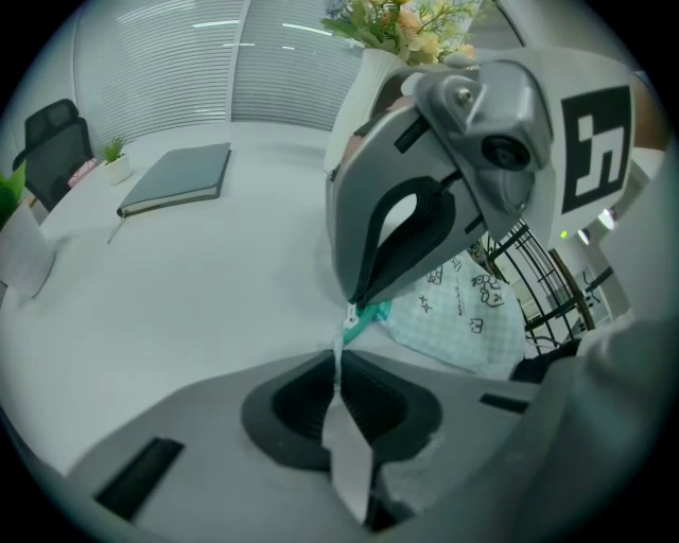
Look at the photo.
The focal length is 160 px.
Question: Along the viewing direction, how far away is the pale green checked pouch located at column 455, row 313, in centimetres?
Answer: 12.3

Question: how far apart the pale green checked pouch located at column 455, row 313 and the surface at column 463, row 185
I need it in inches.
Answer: 4.2

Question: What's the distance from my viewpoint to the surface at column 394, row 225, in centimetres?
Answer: 23.3

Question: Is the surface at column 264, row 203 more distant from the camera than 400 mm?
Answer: no

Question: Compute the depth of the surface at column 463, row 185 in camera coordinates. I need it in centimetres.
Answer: 7.4

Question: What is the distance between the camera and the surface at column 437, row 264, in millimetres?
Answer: 110

